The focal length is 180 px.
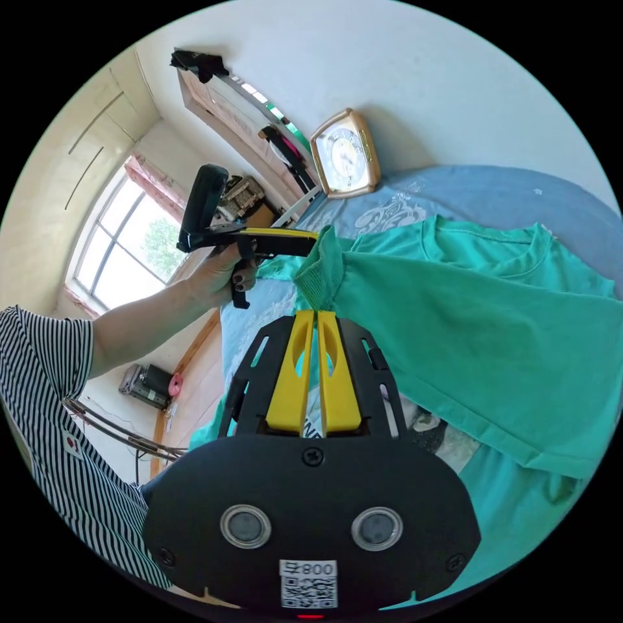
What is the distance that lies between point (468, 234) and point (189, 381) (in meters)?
4.831

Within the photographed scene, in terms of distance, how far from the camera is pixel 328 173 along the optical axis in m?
1.022

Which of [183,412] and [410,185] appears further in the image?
[183,412]

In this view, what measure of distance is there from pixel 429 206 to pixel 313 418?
703mm

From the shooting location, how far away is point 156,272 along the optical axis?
311.0 centimetres

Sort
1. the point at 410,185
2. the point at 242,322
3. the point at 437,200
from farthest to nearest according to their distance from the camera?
the point at 242,322 → the point at 410,185 → the point at 437,200

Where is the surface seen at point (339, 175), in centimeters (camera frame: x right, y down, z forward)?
(16.0, -90.6, 95.5)

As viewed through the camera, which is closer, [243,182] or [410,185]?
[410,185]

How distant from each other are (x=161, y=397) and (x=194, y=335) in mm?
1915

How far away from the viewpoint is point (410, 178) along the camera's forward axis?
0.641 m

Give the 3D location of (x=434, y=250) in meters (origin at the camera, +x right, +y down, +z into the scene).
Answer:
(0.283, -0.156, 0.358)

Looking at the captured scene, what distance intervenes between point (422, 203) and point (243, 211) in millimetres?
2810

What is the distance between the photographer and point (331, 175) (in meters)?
1.009

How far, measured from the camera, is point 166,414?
3.359 meters

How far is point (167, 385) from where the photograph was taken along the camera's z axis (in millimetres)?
3679

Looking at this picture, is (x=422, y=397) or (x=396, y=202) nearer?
(x=422, y=397)

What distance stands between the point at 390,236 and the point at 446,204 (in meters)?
0.230

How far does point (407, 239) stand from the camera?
1.467 feet

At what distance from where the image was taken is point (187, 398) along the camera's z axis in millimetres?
3097

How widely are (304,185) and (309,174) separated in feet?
0.465

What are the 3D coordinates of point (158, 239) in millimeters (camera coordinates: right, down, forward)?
(-3338, -1642, 2811)

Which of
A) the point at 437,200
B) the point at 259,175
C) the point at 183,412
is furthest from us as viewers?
the point at 183,412

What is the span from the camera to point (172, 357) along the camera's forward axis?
3.941 metres
